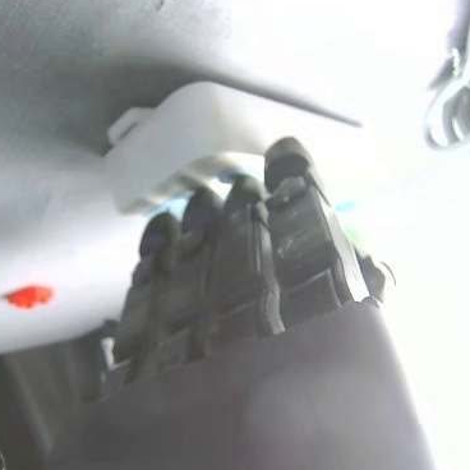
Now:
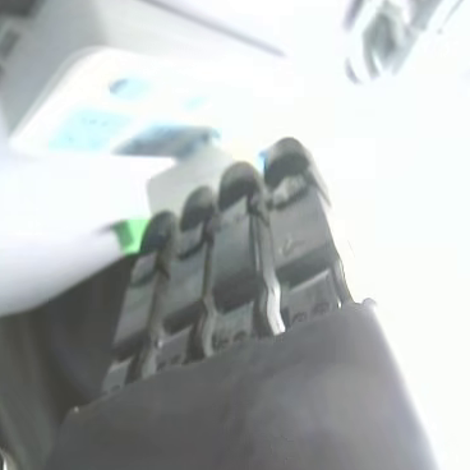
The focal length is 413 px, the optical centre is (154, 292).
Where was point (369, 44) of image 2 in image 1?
[451, 113]
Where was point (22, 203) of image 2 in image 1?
[95, 250]
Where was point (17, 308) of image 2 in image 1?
[64, 337]
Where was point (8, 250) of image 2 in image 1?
[71, 288]
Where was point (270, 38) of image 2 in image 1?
[355, 111]
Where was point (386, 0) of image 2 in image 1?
out of view
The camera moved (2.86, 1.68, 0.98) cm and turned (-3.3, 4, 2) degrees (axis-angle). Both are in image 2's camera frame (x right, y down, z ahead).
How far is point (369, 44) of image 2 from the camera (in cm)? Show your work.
Same point in image 1: (451, 113)
Lens distortion: small
With the camera's turn undone = (451, 113) rotated by (3.3, -4, -2) degrees = (410, 83)
Shift in x = 410 - 369 = 41 px
Pixels from centre = 410 - 154 = 256 px
Depth = (focal length * move right - pixels from centre * move ahead) / shift = (413 * 2.86 - 256 * 0.98) / 41 = (1181.18 - 250.88) / 41 = 930.3 / 41 = 22.7 cm
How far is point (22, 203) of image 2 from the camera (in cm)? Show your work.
Same point in image 1: (95, 250)
Lens distortion: small
With the camera's turn undone = (95, 250) rotated by (3.3, -4, -2) degrees = (63, 228)
Shift in x = 63 - 22 = 41 px
Pixels from centre = 63 - 154 = -91 px
Depth = (focal length * move right - pixels from centre * move ahead) / shift = (413 * 2.86 - (-91) * 0.98) / 41 = (1181.18 - (-89.18)) / 41 = 1270.36 / 41 = 31.0 cm
